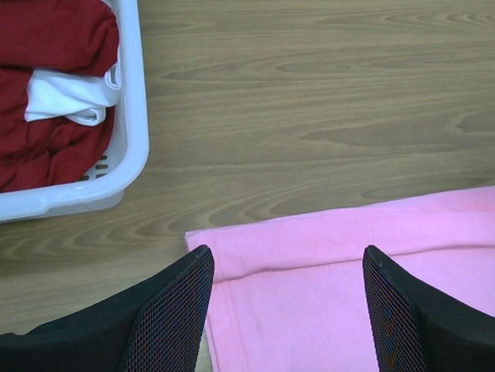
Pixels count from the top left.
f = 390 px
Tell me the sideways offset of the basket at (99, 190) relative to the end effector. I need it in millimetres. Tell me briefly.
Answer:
Something like 120 mm left.
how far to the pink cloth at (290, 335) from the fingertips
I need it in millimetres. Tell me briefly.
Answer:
Roughly 200 mm.
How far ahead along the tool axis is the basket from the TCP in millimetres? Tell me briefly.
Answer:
Close to 80 mm.
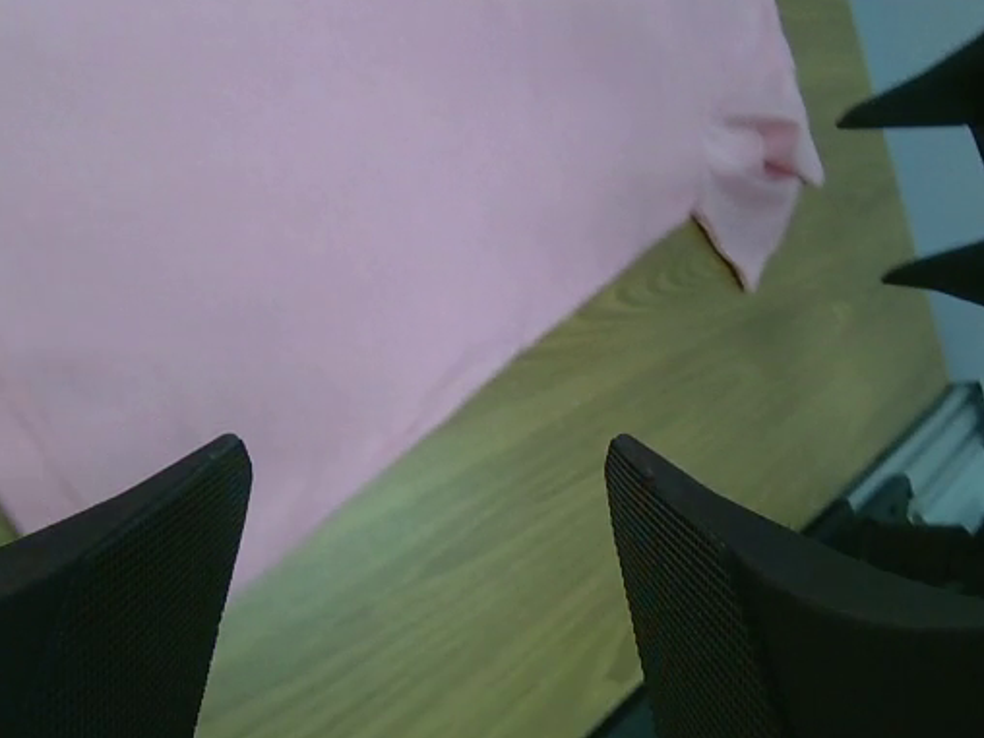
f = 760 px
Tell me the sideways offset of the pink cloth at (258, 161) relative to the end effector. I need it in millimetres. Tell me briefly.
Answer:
Something like 67 mm left.
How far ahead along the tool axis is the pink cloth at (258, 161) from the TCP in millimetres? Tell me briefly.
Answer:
Close to 157 mm.
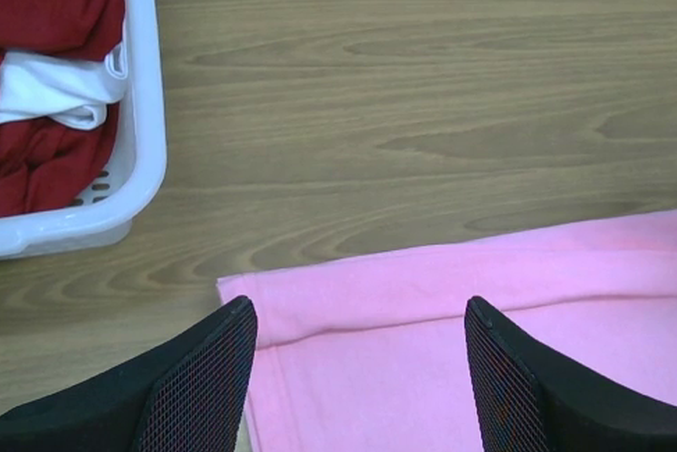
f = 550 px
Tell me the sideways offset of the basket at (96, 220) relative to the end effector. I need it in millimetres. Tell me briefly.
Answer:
Something like 120 mm left.
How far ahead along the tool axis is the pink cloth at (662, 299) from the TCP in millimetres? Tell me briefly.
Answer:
Close to 138 mm.
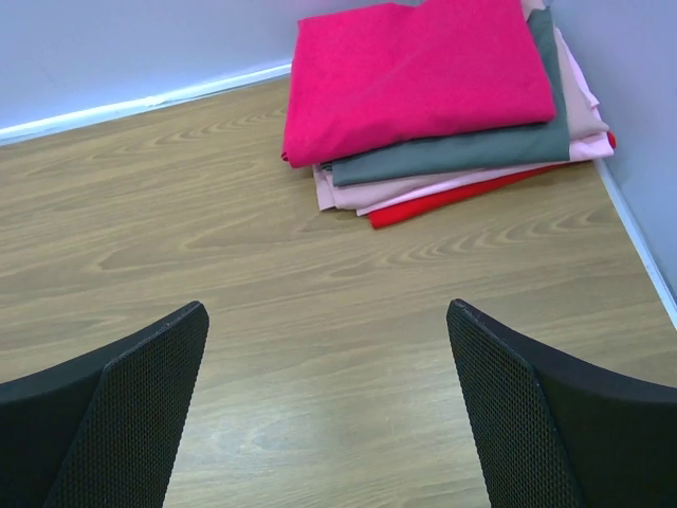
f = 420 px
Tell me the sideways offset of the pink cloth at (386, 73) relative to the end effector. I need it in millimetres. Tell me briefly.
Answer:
Something like 54 mm right.
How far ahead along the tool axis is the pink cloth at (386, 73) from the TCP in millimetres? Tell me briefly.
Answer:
Close to 324 mm.
